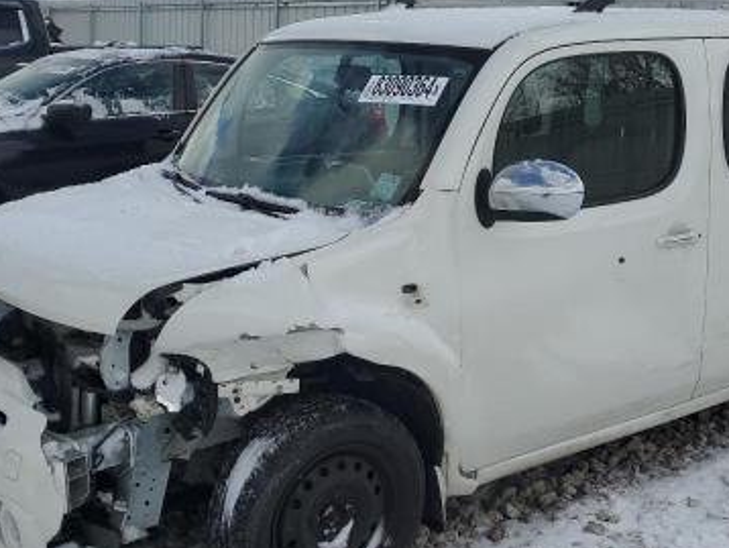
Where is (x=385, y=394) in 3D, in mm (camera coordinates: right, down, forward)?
(71, 395, 3329)

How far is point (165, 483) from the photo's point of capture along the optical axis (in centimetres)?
298

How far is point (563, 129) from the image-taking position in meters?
3.58

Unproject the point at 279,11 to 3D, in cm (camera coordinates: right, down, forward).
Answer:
(-147, -459, 1809)

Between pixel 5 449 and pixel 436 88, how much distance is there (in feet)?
5.83

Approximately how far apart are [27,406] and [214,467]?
63 centimetres

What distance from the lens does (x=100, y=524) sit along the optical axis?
3.05 meters

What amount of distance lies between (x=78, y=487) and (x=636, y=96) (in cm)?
238

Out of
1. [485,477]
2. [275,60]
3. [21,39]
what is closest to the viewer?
[485,477]

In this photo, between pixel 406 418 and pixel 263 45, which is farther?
pixel 263 45

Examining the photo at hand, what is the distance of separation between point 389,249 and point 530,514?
1.41m

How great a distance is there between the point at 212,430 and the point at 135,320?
425 mm

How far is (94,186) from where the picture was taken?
4.10 m

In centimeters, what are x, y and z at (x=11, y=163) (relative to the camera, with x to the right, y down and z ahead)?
(-257, -80, 757)

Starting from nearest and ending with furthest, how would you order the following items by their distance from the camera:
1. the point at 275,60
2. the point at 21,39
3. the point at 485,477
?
1. the point at 485,477
2. the point at 275,60
3. the point at 21,39

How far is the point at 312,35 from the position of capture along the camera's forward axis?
4167 millimetres

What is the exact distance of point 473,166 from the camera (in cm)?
330

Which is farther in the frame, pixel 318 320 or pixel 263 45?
pixel 263 45

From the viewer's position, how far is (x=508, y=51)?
3454 mm

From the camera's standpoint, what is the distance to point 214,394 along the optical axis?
9.49 ft

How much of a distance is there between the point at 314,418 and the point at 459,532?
1052 mm

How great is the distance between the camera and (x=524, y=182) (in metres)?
3.17

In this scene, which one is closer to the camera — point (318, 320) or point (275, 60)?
point (318, 320)
